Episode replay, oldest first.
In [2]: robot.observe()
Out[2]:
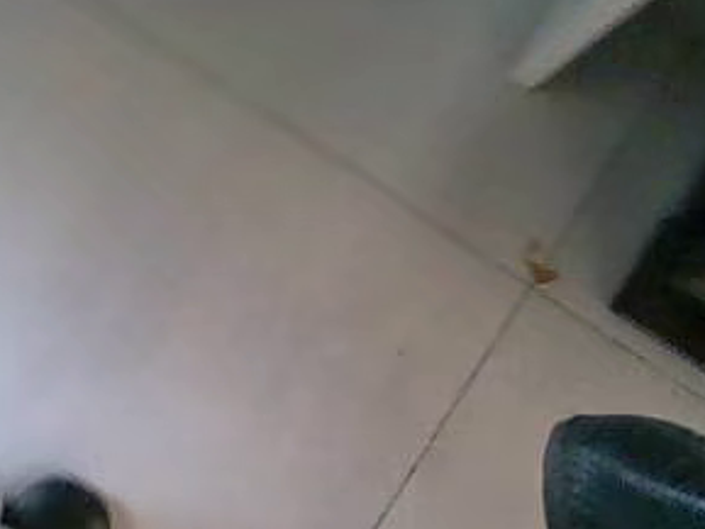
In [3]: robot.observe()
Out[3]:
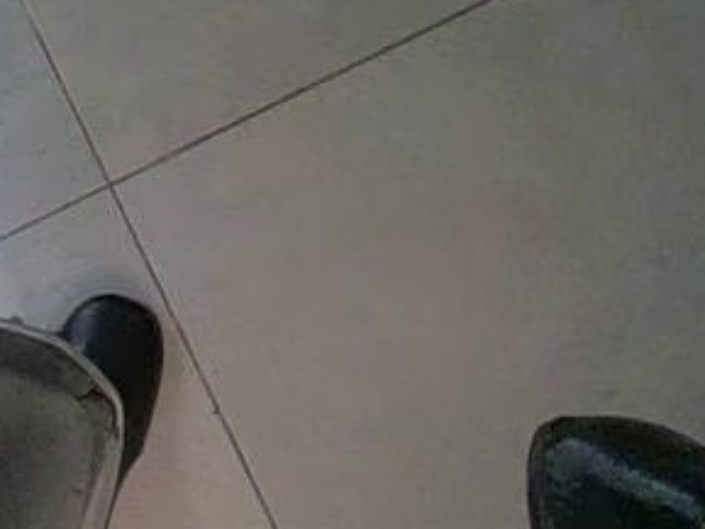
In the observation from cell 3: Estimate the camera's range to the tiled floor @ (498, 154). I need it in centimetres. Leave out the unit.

62.7

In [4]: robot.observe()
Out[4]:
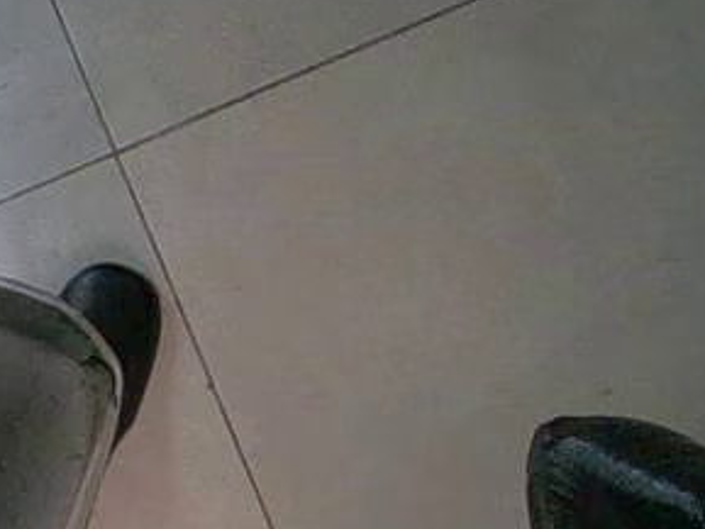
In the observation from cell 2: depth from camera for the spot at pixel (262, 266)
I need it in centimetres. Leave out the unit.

62.0

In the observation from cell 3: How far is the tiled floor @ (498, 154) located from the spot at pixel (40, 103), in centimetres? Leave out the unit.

27.8

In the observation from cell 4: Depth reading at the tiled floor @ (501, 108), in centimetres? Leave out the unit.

61.7

